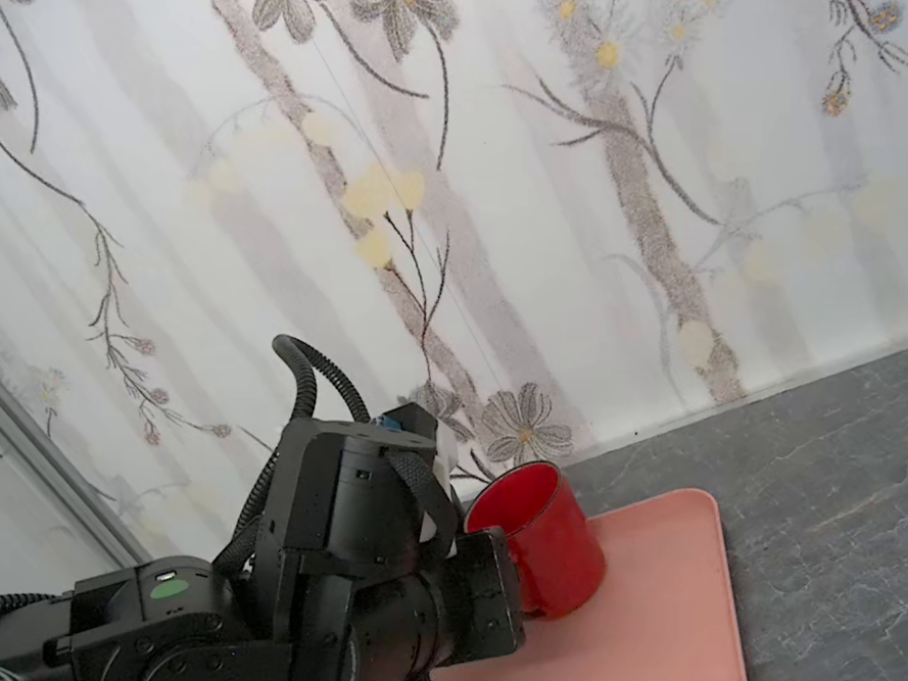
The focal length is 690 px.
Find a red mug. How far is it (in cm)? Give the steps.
Pixel: (574, 563)
Opposite edges: (497, 479), (586, 600)
Apparent size = sqrt((586 - 497)^2 + (600 - 479)^2) = 150 px
Real size ≈ 11.3 cm
Depth = focal length * real size / apparent size = 690 * 11.3 / 150 = 52.0 cm
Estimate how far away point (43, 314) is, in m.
0.819
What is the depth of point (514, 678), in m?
0.510
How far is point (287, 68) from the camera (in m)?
0.647
